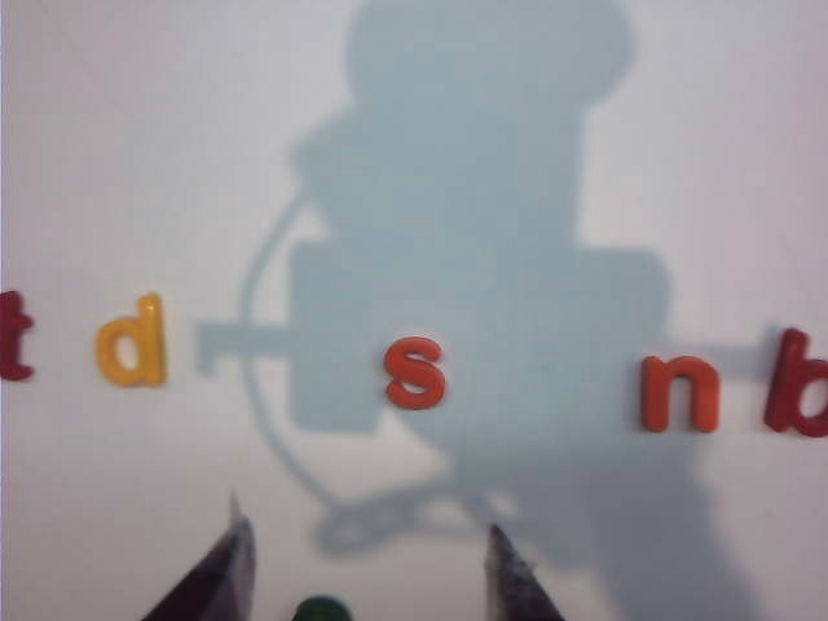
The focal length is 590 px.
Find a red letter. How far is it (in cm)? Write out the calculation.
Pixel: (404, 368)
Endpoints: (412, 336), (416, 407)
Size in pixels = sqrt((416 - 412)**2 + (407 - 336)**2) = 71 px
Physical size ~ 2.4 cm
Depth = focal length * physical size / size in pixels = 590 * 2.4 / 71 = 19.9 cm
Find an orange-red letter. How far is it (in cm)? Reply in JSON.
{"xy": [660, 374], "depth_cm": 18.5}
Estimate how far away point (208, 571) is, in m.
0.082
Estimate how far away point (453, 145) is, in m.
0.186
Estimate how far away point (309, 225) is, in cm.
19.5
